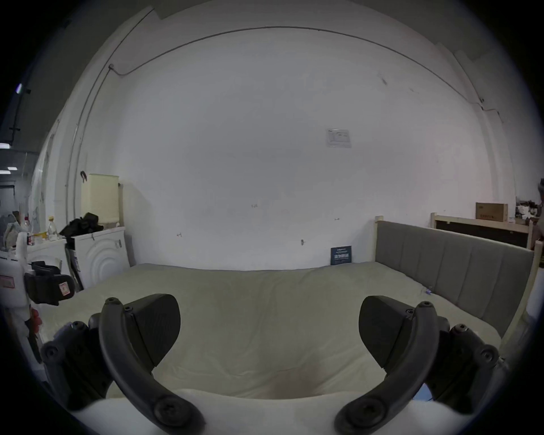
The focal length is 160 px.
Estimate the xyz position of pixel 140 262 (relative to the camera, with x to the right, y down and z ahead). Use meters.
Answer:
(-1.284, 0.435, 1.192)

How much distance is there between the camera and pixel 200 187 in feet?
3.747

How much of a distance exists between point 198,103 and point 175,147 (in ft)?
1.472

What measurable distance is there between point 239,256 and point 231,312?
580 mm

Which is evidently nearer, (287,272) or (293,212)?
(287,272)

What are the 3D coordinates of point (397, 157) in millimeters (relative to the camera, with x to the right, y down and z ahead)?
(1127, -539, 1093)

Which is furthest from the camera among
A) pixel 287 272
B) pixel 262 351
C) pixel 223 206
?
pixel 223 206

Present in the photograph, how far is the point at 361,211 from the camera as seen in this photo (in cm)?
114.1

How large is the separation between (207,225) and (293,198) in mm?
669

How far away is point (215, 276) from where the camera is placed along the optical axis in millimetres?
997

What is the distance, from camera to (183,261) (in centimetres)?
117.9

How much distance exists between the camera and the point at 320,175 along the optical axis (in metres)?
1.133

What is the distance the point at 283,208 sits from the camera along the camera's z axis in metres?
1.150

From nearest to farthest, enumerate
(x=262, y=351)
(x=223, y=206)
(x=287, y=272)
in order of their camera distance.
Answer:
1. (x=262, y=351)
2. (x=287, y=272)
3. (x=223, y=206)

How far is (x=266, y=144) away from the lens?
1.120 m

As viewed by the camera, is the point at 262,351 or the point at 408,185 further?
the point at 408,185

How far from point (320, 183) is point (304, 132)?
16.41 inches

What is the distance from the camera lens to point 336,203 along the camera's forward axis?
1.143 m

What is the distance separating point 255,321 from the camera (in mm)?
543

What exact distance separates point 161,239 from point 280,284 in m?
1.063

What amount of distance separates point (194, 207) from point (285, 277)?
84.3 cm

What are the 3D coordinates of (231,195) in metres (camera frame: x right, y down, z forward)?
(-0.297, -0.163, 1.143)
